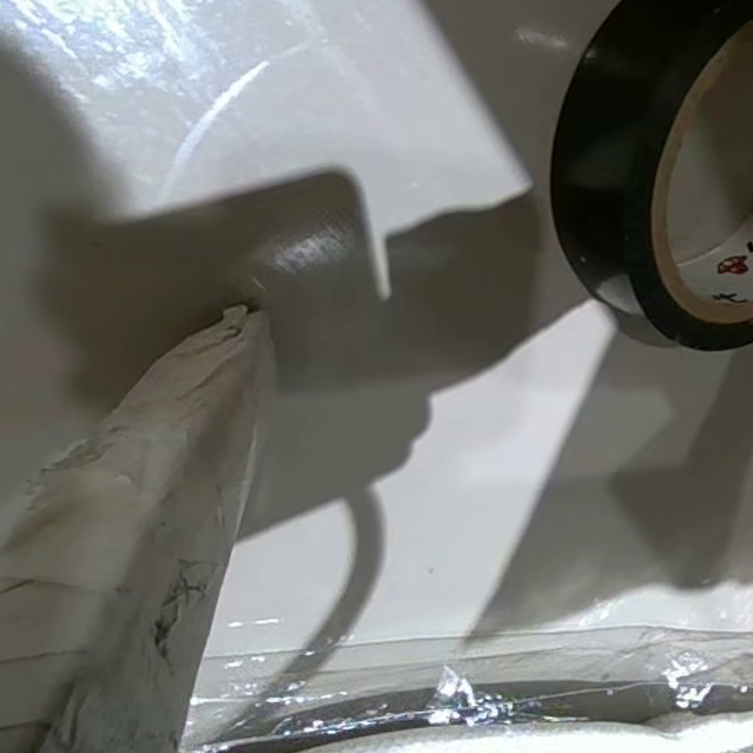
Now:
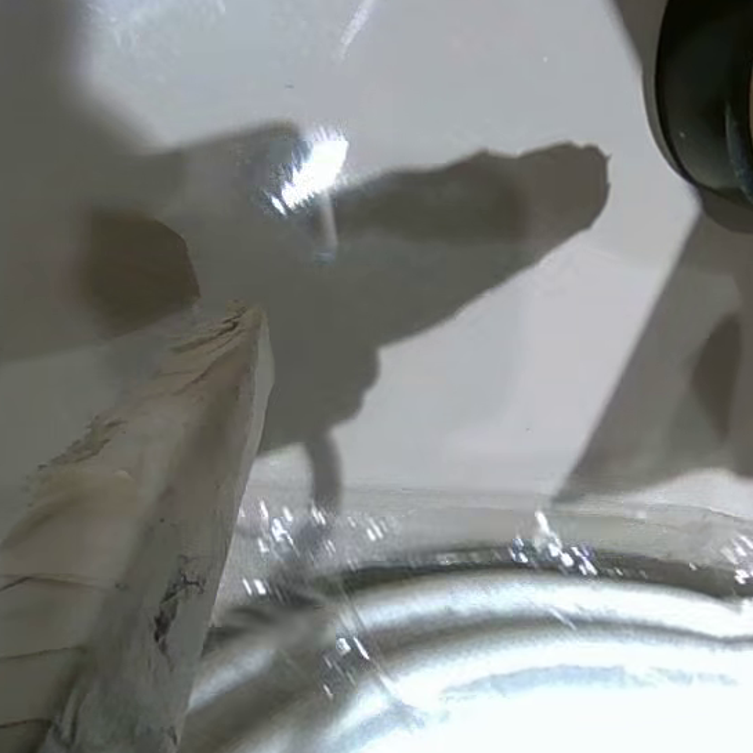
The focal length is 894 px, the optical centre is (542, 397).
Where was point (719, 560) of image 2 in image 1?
[660, 677]
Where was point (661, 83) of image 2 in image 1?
[558, 200]
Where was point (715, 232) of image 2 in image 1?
[634, 350]
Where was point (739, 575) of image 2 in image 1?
[681, 698]
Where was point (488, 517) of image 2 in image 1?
[383, 669]
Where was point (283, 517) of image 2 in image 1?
hidden
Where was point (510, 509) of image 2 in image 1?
[411, 656]
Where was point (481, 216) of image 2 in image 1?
[354, 359]
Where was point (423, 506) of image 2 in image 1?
[308, 665]
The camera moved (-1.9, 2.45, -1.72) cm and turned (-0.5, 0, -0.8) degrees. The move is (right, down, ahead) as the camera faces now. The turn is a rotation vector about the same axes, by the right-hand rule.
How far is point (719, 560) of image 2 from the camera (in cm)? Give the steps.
In image 1: (660, 677)
Lens distortion: small
With the camera's turn undone = (660, 677) rotated by (0.5, 0, 0.8) degrees = (656, 670)
Disparity in y = 670 − 560 = 110 px
Pixels from centre = 670 − 397 = 273 px
Depth = (focal length × move down − pixels from centre × move ahead) ÷ disparity = (894 × 2.45 − 273 × (-1.72)) ÷ 110 = (2190.3 − (-469.56)) ÷ 110 = 2659.86 ÷ 110 = 24.2 cm
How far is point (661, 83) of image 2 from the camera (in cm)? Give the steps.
In image 1: (558, 200)
Lens distortion: small
With the camera's turn undone = (558, 200) rotated by (0.5, 0, 0.8) degrees = (561, 192)
Disparity in y = 192 − 83 = 109 px
Pixels from centre = 192 − 397 = -205 px
Depth = (focal length × move down − pixels from centre × move ahead) ÷ disparity = (894 × 2.45 − (-205) × (-1.72)) ÷ 109 = (2190.3 − 352.6) ÷ 109 = 1837.7 ÷ 109 = 16.9 cm
